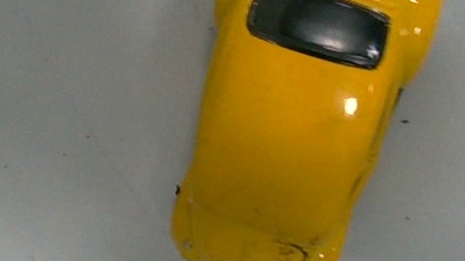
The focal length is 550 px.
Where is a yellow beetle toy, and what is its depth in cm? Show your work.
Pixel: (306, 94)
Edge pixels: (213, 49), (392, 108)
Size in the image = sqrt((392 - 213)^2 + (108 - 49)^2) = 188 px
Actual size: about 3.7 cm
Distance = focal length * actual size / size in the image = 550 * 3.7 / 188 = 10.8 cm
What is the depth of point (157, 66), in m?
0.154
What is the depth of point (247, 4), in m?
0.105
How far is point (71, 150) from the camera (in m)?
0.178
